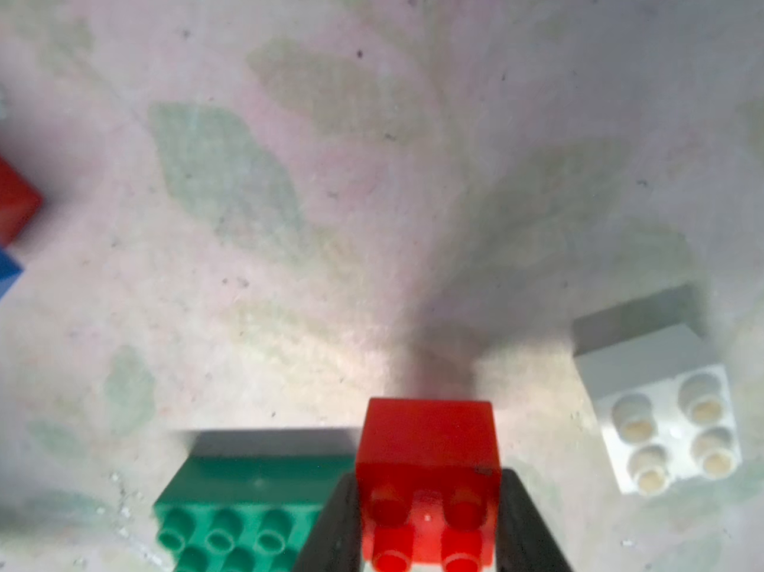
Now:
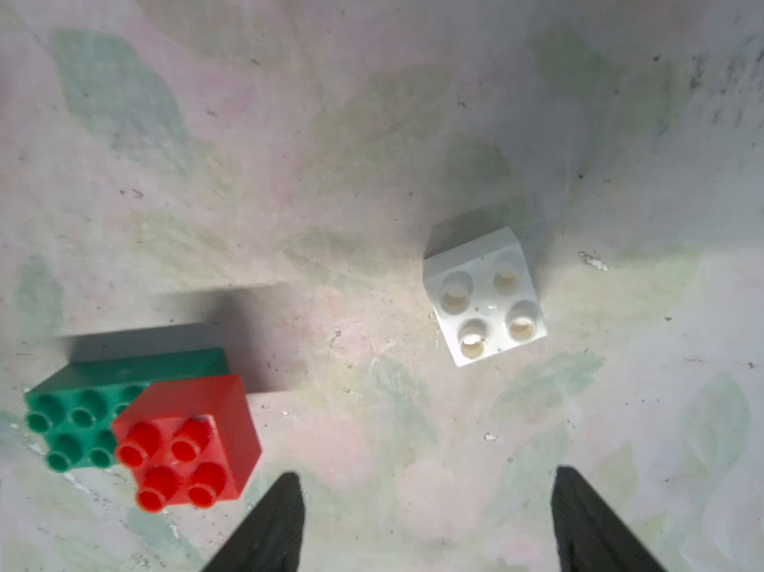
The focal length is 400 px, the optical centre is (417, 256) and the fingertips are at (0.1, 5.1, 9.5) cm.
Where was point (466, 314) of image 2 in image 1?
[645, 441]
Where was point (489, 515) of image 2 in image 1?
out of view
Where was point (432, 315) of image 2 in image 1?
[576, 418]
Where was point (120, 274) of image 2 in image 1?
[218, 366]
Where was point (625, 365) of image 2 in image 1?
out of view
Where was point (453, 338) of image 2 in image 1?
[622, 463]
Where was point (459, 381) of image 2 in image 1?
[600, 486]
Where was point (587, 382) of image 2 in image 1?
[754, 491]
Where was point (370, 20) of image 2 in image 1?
[536, 86]
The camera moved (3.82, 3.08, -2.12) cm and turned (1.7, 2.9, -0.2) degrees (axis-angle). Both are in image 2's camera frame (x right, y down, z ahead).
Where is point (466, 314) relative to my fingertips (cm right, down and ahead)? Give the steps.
Match in image 1: (645, 441)
Lens distortion: small
Corrected for the turn = (645, 441) rotated by (-1.7, -2.9, 0.2) degrees = (621, 451)
Parallax in x = 621 - 466 = 155 px
Pixels from centre = 621 - 417 = 204 px
Depth = (focal length * move right - pixels from centre * move ahead) / parallax = (400 * 3.82 - 204 * (-2.12)) / 155 = (1528 - (-432.48)) / 155 = 1960.48 / 155 = 12.6 cm
Right of the camera = (x - centre x) * depth / focal length = (466 - 417) * 12.6 / 400 = 1.5 cm
Down from the camera = (y - centre y) * depth / focal length = (314 - 256) * 12.6 / 400 = 1.8 cm
From the fingertips = (right, down, depth) - fingertips = (1.5, 1.8, 12.6) - (0.1, 5.1, 9.5) = (1.4, -3.3, 3.1) cm
Is that point where the fingertips would close? no
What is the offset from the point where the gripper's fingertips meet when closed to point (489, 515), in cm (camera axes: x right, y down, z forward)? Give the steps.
Match in image 1: out of view, so can't triangulate
Depth ≈ 17.7 cm
Right of the camera ≈ 3.2 cm
Down from the camera ≈ 10.7 cm
From the fingertips = (right, down, depth) - fingertips = (3.2, 10.7, 17.7) - (0.1, 5.1, 9.5) = (3.1, 5.6, 8.2) cm
Is that point where the fingertips would close? no
